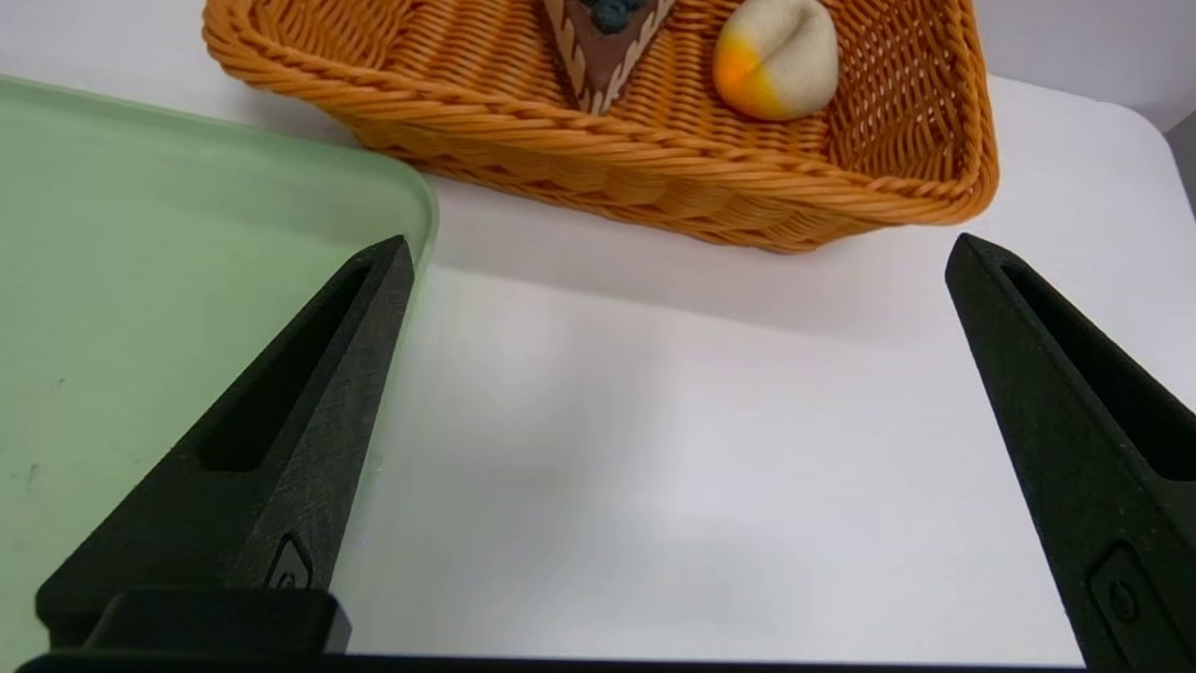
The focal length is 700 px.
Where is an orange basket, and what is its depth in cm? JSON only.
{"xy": [373, 14], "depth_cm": 33.2}
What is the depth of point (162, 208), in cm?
29.3
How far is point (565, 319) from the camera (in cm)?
30.2
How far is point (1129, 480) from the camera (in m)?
0.07
